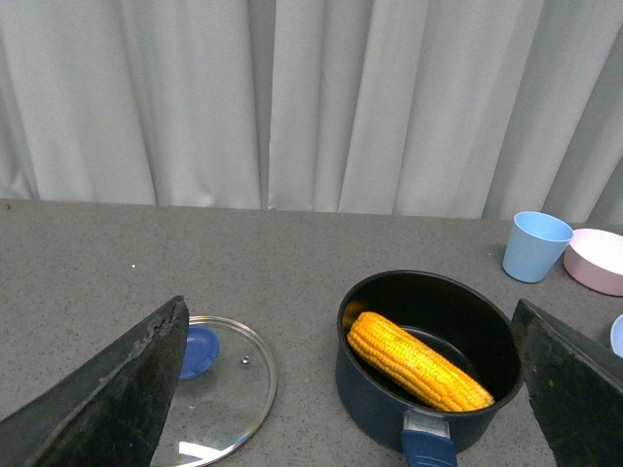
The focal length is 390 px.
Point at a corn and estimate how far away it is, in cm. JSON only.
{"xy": [385, 345], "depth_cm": 37.1}
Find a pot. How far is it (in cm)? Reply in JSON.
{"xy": [433, 306], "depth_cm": 44.0}
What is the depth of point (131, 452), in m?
0.075
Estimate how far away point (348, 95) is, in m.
0.594
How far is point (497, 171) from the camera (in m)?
0.699
